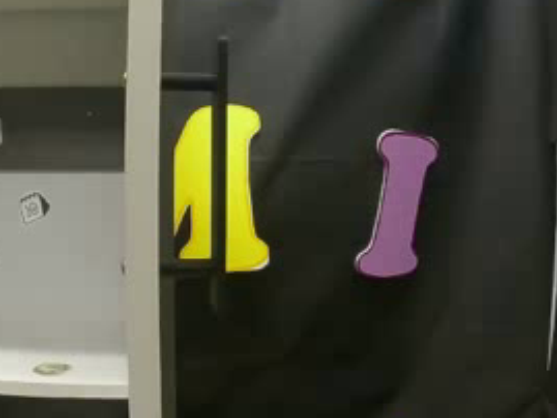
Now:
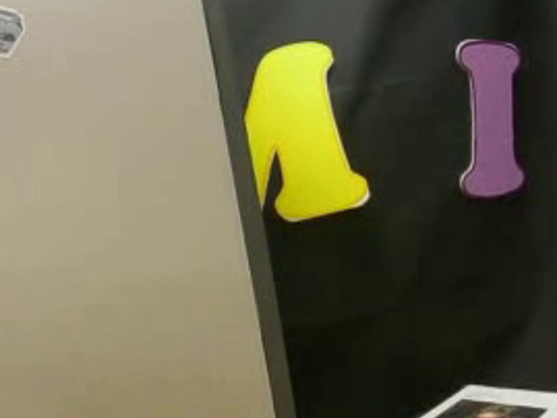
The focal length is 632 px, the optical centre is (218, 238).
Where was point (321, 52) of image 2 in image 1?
[250, 118]
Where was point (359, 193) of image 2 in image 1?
[259, 257]
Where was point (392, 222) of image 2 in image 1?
[285, 288]
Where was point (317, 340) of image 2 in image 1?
[202, 385]
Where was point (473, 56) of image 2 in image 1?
[394, 146]
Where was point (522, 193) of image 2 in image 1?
[413, 278]
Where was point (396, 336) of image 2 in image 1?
[266, 391]
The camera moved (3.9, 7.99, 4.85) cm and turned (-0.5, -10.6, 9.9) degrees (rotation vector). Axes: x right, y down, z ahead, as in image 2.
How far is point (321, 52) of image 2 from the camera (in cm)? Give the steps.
Match in image 1: (250, 118)
Lens distortion: too large to triangulate
Estimated depth ~ 97.0 cm
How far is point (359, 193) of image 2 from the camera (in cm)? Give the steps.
Match in image 1: (259, 257)
Lens distortion: too large to triangulate
Estimated depth ~ 99.0 cm
